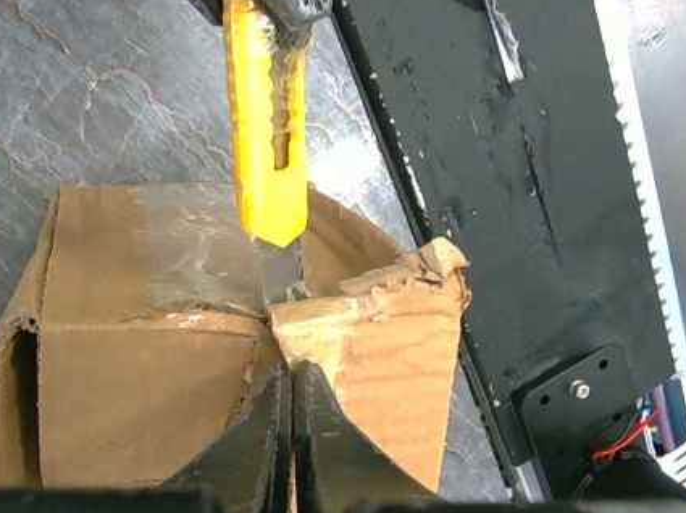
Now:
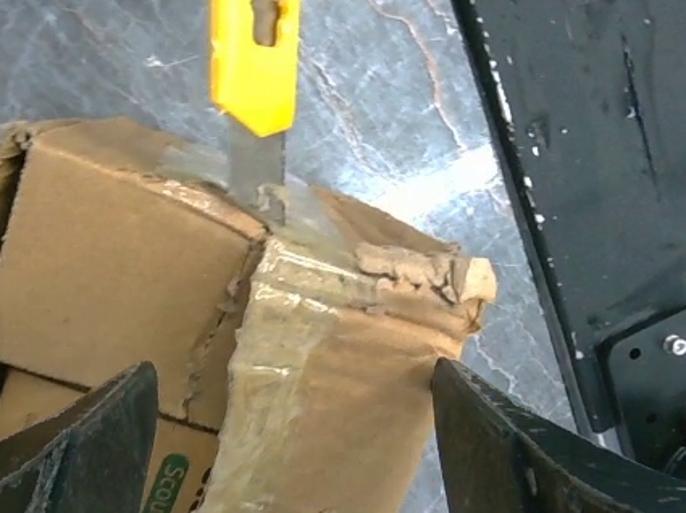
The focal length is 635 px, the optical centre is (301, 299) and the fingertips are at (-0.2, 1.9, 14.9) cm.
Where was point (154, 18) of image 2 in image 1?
[80, 146]
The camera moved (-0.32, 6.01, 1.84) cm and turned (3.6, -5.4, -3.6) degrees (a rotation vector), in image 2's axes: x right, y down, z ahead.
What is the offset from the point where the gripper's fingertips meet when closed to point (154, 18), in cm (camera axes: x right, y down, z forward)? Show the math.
Match in image 1: (80, 146)
Lens distortion: small
Corrected for the turn = (80, 146) rotated by (-3.6, 5.4, 3.6) degrees = (156, 180)
Parallax in y = 180 - 18 = 162 px
Pixels from centre = 180 - 299 = -119 px
Depth = (focal length · move down - pixels from centre · move ahead) / parallax = (635 · 6.01 - (-119) · 1.84) / 162 = (3816.35 - (-218.96)) / 162 = 4035.31 / 162 = 24.9 cm
Right of the camera = (x - centre x) · depth / focal length = (154 - 301) · 24.9 / 635 = -5.8 cm
Down from the camera = (y - centre y) · depth / focal length = (18 - 299) · 24.9 / 635 = -11.0 cm
Offset = (right, down, depth) - fingertips = (-5.8, -11.0, 24.9) - (-0.2, 1.9, 14.9) = (-5.6, -12.9, 10.0) cm
Between the fingers? no
